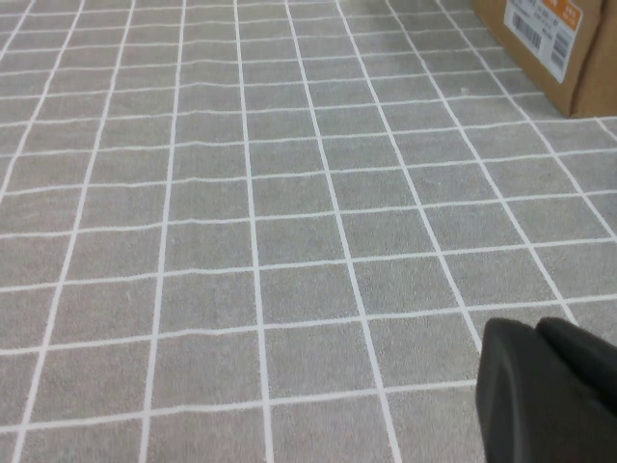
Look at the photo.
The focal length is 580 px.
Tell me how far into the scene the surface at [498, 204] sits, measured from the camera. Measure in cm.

33.5

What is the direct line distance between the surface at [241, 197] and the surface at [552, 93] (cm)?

23.6

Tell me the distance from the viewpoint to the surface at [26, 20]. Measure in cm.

54.2

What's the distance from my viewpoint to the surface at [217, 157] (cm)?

37.5

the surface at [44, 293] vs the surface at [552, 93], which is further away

surface at [552, 93]

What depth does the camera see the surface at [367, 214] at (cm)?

33.0

